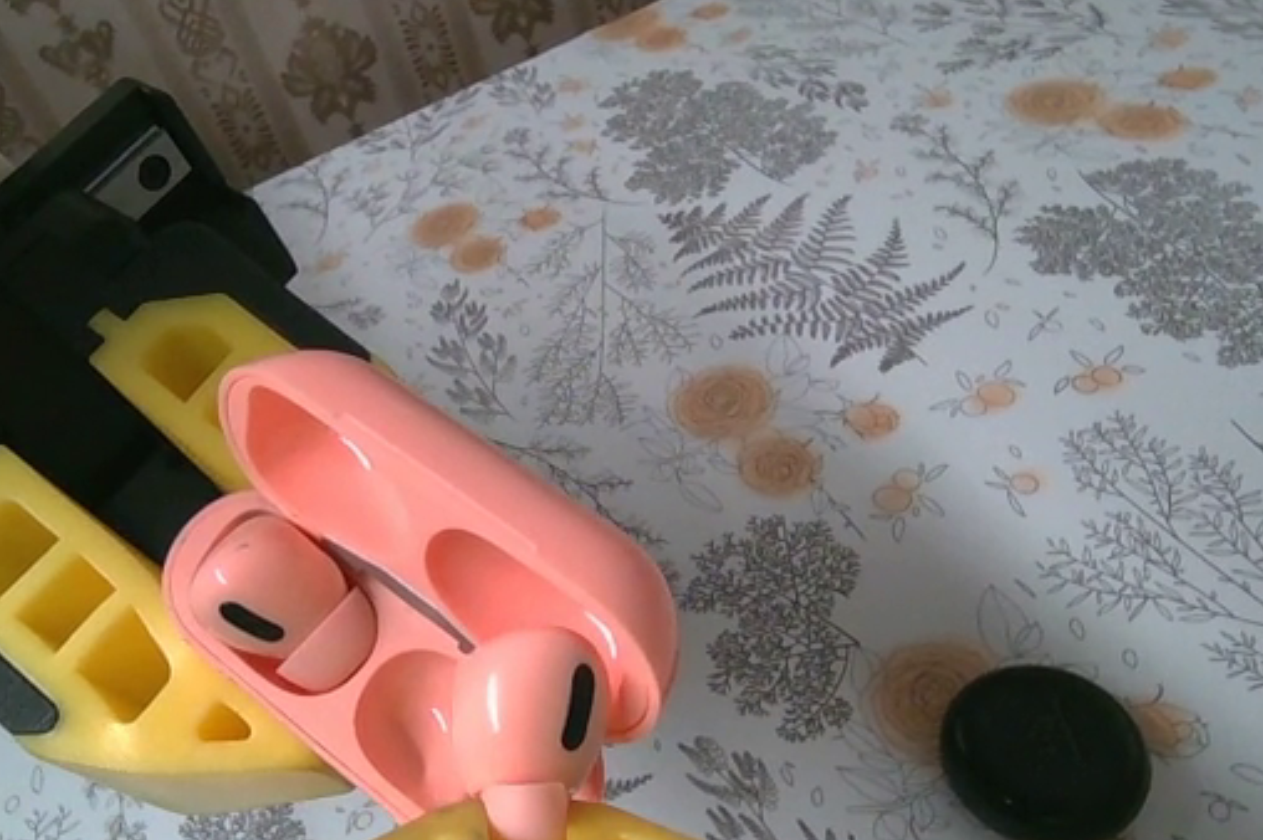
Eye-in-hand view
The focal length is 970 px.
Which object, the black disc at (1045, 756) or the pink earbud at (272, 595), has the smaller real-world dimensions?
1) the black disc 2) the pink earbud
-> 2) the pink earbud
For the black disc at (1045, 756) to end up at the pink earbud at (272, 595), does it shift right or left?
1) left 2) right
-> 1) left
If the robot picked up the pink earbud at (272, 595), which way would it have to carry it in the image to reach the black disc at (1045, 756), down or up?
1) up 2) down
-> 2) down
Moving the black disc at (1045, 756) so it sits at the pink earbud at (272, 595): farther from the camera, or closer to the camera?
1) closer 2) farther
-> 1) closer
